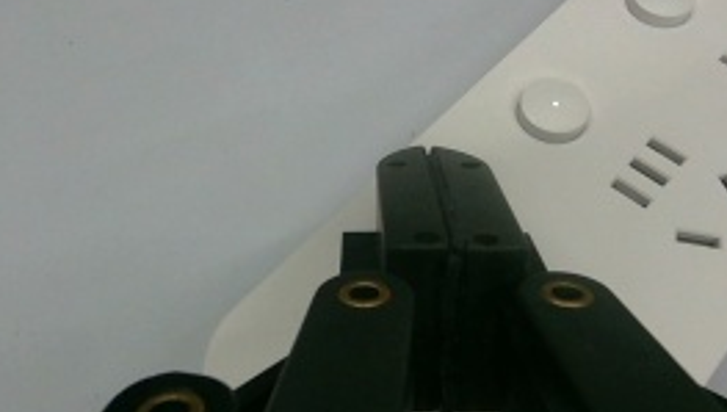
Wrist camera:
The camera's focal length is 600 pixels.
**What is the distance between the surface at [639, 219] and the surface at [1, 341], measured point to point, in centimetres? Digits only.**
14

**In this picture, how far from the camera is the surface at [87, 269], in centimetres? Digits only.**
15

**Could you estimate how far the surface at [250, 70] is from the camera, in centimetres? Digits only.**
18

**The surface at [576, 64] is how far from the camera, in centimetres? Digits only.**
13

**Checking: how far is the surface at [6, 53] from my camera right now, in centimetres? Digits only.**
19

